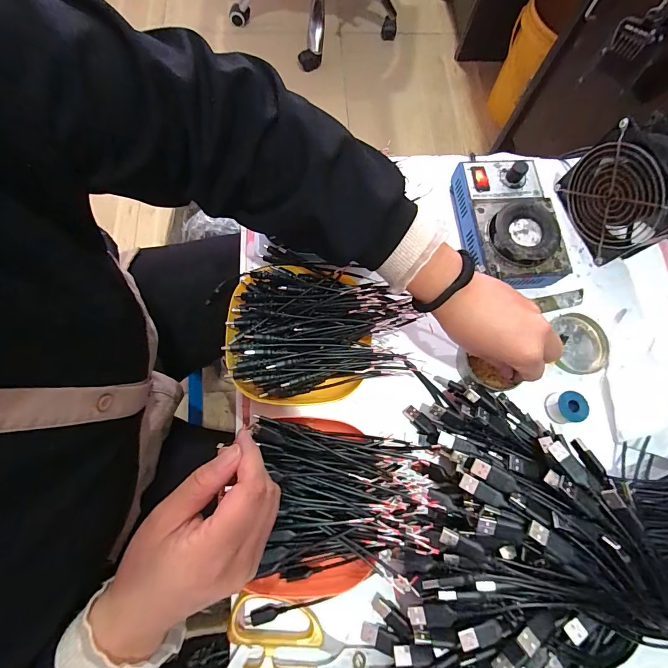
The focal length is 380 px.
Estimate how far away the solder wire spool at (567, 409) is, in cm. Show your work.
Edge pixels: (544, 407), (589, 407)
Actual span ≈ 4.5 cm
Span in the image = 589 - 544 = 45 px
Depth = focal length · actual span / span in the image = 380 · 4.5 / 45 = 38.0 cm
